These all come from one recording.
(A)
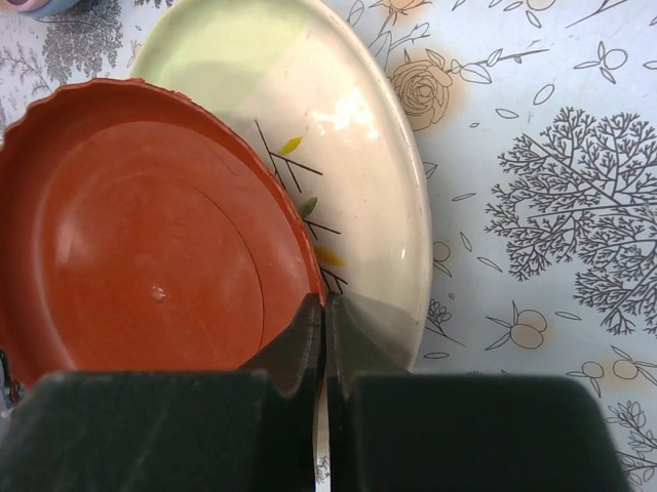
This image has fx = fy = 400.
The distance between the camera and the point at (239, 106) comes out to 17.2 cm.
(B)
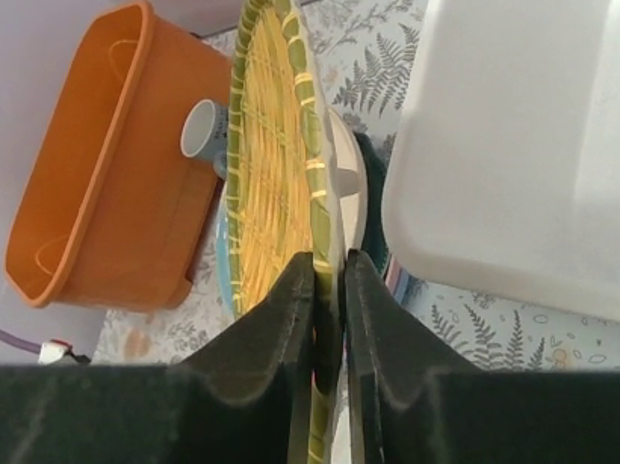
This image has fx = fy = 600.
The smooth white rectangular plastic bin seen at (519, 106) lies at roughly 33.5 cm from the camera.
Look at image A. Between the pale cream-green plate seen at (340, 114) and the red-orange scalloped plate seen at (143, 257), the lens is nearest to the pale cream-green plate.
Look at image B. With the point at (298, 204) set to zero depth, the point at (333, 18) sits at 48.6 cm.
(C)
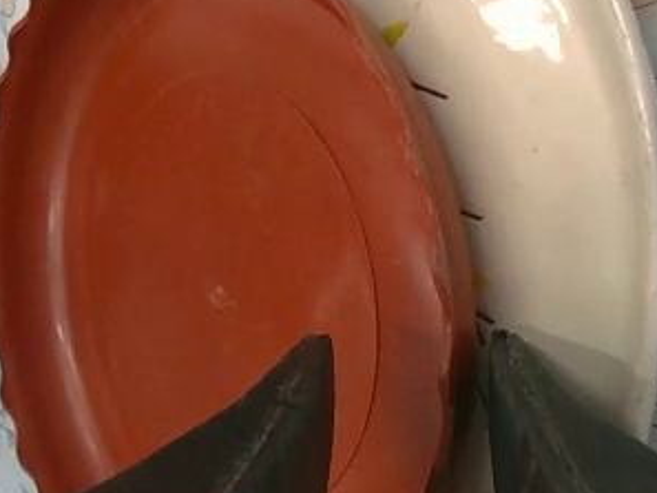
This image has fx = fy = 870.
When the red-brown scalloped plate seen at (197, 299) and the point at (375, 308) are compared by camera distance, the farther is the red-brown scalloped plate seen at (197, 299).
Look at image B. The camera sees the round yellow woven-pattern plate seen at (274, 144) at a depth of 20.8 cm.
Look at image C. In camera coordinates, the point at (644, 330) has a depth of 12.9 cm.
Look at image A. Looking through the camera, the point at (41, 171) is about 18.0 cm away.
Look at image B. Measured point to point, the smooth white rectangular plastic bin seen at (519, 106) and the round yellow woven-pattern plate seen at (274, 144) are 19.0 cm apart.
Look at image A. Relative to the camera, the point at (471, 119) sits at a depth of 14.5 cm.
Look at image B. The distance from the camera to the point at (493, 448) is 3.2 cm.
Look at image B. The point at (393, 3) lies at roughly 59.8 cm from the camera.
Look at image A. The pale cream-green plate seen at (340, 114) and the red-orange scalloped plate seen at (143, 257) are 10.7 cm apart.
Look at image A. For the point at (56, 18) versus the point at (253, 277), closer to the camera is the point at (253, 277).
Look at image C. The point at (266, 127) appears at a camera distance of 19.2 cm.
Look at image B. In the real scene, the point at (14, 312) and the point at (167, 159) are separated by 39.3 cm, point to point.
